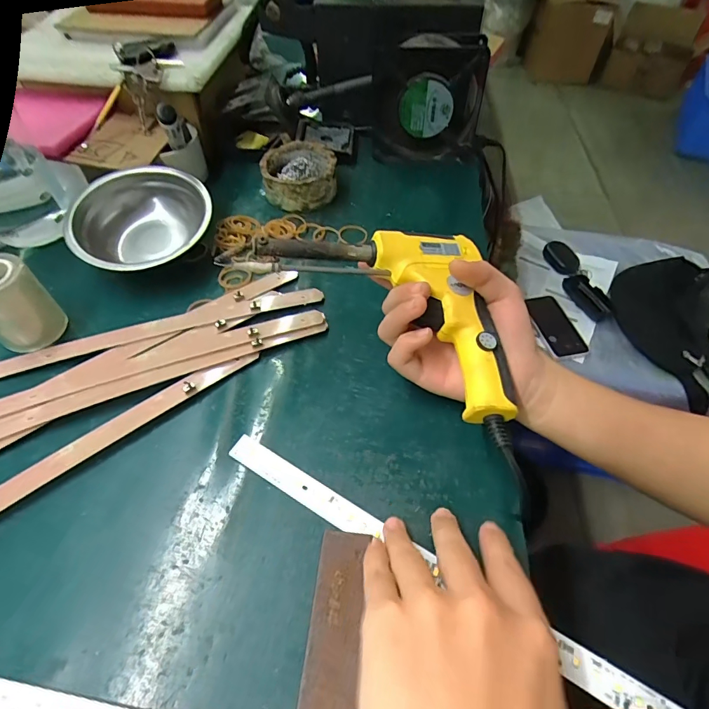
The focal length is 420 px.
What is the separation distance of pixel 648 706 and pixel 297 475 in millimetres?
219

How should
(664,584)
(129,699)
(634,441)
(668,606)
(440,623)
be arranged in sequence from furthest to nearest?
(664,584) > (668,606) > (634,441) > (129,699) > (440,623)

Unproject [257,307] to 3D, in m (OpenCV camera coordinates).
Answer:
(-0.085, -0.041, 0.367)

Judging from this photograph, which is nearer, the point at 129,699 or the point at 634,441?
the point at 129,699

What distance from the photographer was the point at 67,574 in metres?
0.251

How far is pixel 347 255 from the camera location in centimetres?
30.4

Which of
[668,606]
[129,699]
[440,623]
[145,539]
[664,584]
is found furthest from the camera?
[664,584]

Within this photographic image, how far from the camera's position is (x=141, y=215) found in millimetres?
431

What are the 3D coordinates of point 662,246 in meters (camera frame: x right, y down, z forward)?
(0.711, -0.249, 0.971)

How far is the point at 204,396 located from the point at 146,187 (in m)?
0.245

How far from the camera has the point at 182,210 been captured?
0.429 metres

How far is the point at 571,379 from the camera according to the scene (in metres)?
0.305

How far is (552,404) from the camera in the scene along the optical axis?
0.296 m

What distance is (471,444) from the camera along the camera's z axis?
29.5 cm

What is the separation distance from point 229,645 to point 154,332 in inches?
9.32

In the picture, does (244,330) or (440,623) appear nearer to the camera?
(440,623)

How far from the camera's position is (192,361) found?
0.334m

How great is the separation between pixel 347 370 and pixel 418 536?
0.135m

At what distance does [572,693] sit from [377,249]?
0.282 metres

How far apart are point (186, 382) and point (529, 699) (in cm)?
27.6

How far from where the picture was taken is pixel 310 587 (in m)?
0.247

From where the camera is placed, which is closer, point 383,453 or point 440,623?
point 440,623

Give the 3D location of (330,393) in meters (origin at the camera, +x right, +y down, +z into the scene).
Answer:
(-0.019, 0.030, 0.327)
